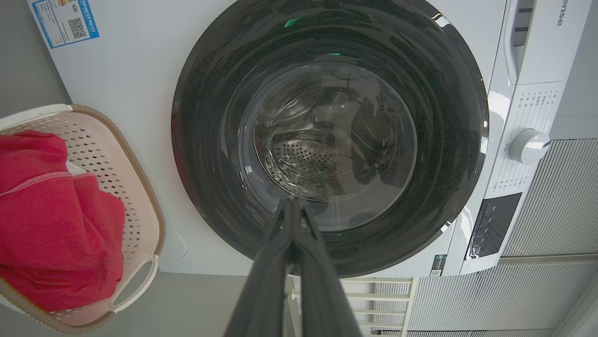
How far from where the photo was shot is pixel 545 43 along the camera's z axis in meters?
0.274

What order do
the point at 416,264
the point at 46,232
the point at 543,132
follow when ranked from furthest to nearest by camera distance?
the point at 416,264, the point at 543,132, the point at 46,232

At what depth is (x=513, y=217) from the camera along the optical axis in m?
0.396

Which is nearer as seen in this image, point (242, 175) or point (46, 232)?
point (46, 232)

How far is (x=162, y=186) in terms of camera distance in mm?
426

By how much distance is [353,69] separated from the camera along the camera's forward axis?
1.039 ft

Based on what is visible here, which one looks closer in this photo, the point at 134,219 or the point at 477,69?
the point at 477,69

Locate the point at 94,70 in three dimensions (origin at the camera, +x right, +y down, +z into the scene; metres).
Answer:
(-0.319, -0.144, 0.344)

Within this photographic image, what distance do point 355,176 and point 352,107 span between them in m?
0.124

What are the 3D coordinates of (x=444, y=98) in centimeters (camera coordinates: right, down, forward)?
(18.7, -8.3, 29.1)

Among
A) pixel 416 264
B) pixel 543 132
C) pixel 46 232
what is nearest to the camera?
pixel 46 232

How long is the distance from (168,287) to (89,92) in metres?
0.506

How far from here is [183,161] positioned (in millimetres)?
364

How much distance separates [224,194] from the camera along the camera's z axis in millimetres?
378

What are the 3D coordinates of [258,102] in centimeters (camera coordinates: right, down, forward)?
(-6.1, -9.3, 35.5)

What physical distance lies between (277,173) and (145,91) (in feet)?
0.828

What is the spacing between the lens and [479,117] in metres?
0.289

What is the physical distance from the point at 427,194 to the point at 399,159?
0.069 meters

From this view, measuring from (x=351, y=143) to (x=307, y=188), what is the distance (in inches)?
4.73

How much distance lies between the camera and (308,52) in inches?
11.90

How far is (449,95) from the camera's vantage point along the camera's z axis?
0.938 feet

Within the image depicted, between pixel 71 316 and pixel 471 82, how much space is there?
0.597m
